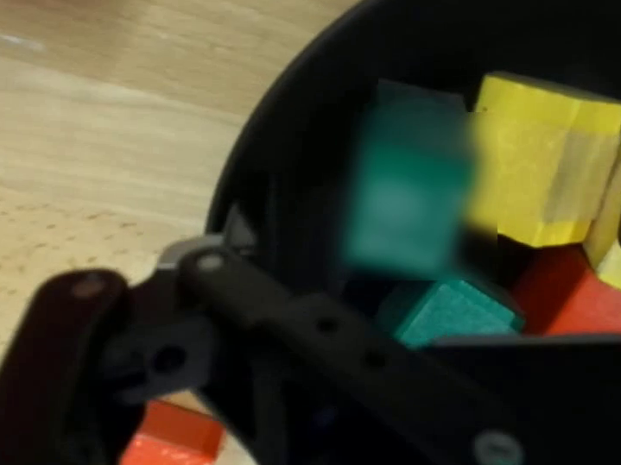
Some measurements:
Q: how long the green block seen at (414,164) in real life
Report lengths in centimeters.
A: 5
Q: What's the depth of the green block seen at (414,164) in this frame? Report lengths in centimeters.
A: 15
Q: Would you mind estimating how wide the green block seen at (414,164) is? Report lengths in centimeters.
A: 3
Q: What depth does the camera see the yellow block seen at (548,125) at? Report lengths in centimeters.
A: 16
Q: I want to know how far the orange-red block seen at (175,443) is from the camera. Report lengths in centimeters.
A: 22
